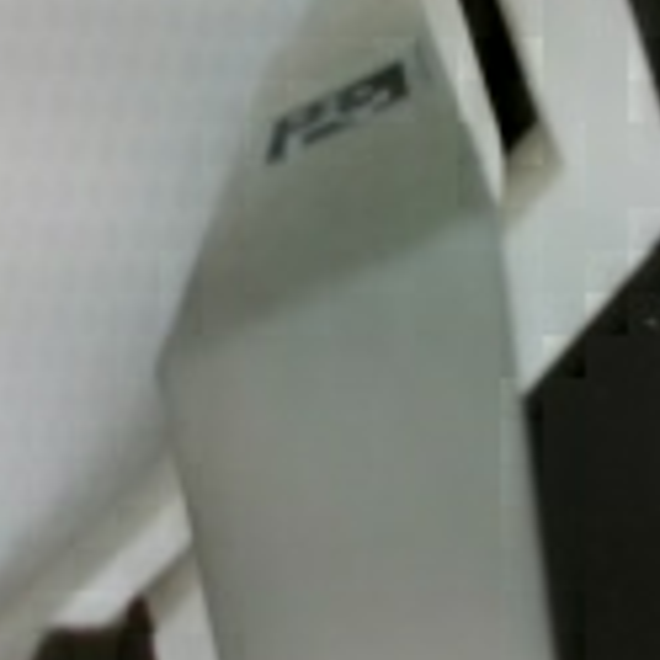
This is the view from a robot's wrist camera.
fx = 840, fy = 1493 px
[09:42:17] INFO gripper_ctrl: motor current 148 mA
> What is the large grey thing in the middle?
unclear; a smooth, bent grey panel
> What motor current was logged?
148 mA
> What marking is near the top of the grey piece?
dark, blurry, letter-like print
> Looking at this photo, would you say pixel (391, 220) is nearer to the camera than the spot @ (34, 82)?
Yes
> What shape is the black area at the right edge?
It is an angular area with a slanted top edge and a steep left edge.
